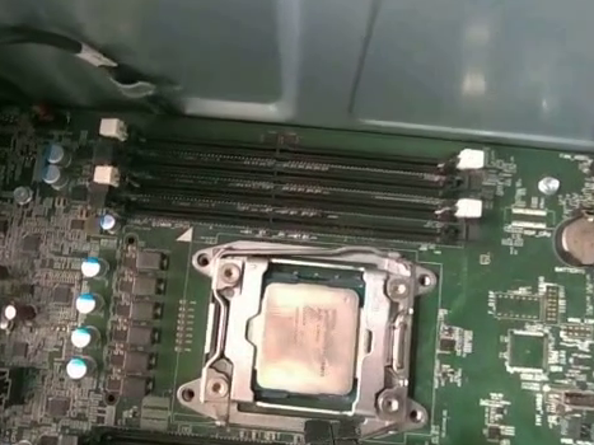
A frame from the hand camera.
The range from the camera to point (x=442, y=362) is 20.7 cm.
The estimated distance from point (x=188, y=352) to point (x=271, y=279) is 4.6 cm.
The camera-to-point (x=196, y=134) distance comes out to 22.5 cm.
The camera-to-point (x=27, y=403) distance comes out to 20.3 cm.
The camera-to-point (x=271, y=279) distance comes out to 20.9 cm.
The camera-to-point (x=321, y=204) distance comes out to 21.7 cm.
